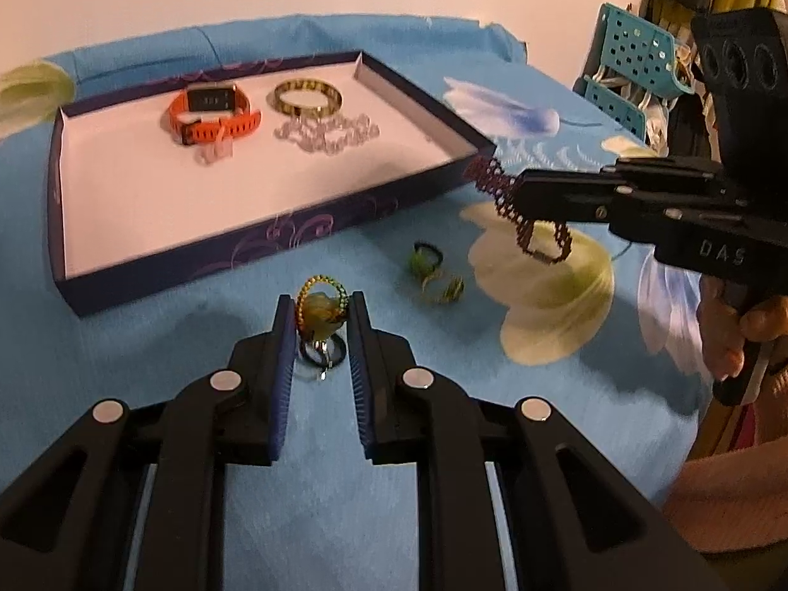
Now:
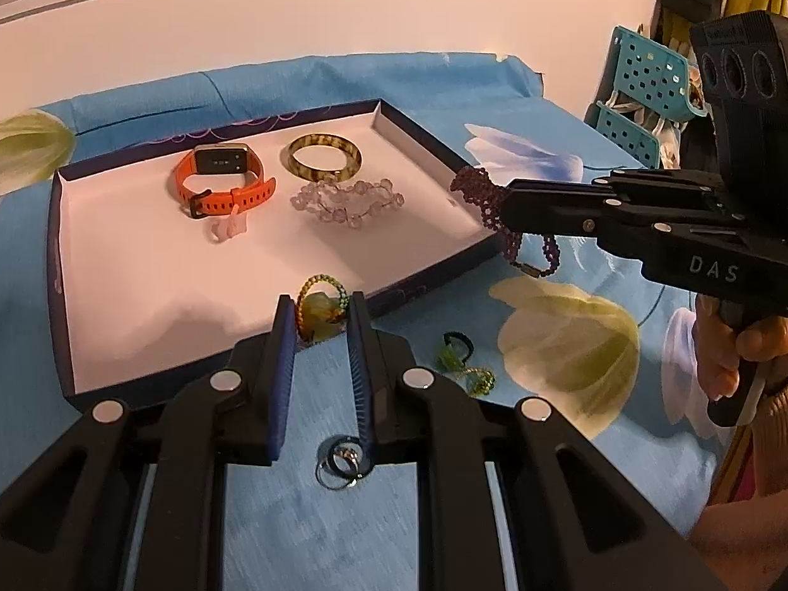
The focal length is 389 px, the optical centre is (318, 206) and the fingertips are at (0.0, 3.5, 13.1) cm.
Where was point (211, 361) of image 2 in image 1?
[194, 250]
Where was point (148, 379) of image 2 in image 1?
[134, 262]
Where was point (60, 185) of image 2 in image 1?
[62, 121]
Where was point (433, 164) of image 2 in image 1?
[411, 108]
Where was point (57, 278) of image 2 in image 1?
[56, 191]
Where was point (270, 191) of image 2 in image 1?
[256, 123]
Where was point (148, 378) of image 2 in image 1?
[134, 262]
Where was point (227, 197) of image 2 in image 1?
[215, 125]
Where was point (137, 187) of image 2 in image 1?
[132, 123]
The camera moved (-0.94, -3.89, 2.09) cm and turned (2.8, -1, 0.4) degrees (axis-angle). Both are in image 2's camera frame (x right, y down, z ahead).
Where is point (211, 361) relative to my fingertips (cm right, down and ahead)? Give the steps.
In image 1: (194, 250)
Lens distortion: too large to triangulate
Depth ≈ 15.6 cm
Right of the camera ≈ -4.7 cm
Down from the camera ≈ 6.8 cm
From the fingertips = (right, down, depth) − fingertips = (-4.7, 6.8, 15.6) − (0.0, 3.5, 13.1) = (-4.7, 3.3, 2.5) cm
Is that point where the fingertips would close? no
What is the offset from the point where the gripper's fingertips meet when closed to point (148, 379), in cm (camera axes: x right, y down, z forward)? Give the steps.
In image 1: (134, 262)
Lens distortion: too large to triangulate
Depth ≈ 14.2 cm
Right of the camera ≈ -7.2 cm
Down from the camera ≈ 7.3 cm
From the fingertips = (right, down, depth) − fingertips = (-7.2, 7.3, 14.2) − (0.0, 3.5, 13.1) = (-7.2, 3.8, 1.1) cm
Is that point where the fingertips would close? no
